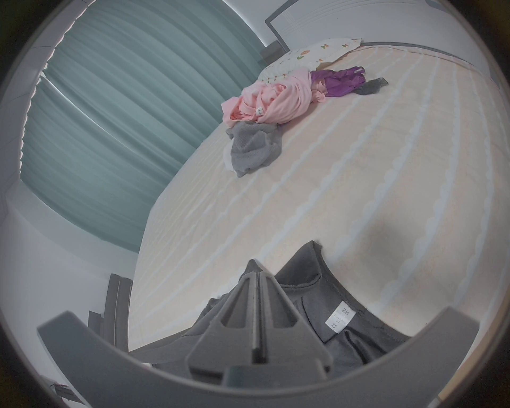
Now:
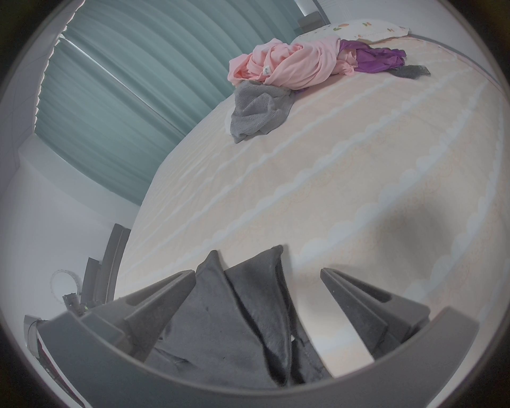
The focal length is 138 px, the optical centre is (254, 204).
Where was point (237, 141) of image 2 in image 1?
[240, 175]
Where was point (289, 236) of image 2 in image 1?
[321, 241]
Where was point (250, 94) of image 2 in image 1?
[247, 133]
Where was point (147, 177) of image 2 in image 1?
[137, 222]
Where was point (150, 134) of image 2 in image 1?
[136, 179]
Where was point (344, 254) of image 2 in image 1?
[365, 240]
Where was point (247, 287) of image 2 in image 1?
[304, 289]
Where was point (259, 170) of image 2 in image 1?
[275, 197]
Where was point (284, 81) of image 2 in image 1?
[274, 118]
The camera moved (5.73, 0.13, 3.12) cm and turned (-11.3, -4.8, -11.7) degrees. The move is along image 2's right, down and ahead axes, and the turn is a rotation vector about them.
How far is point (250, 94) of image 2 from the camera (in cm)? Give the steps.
Same point in image 1: (247, 133)
Lens distortion: too large to triangulate
Depth ≈ 23.5 cm
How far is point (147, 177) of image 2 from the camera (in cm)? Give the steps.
Same point in image 1: (137, 222)
Lens distortion: too large to triangulate
Depth ≈ 165.6 cm
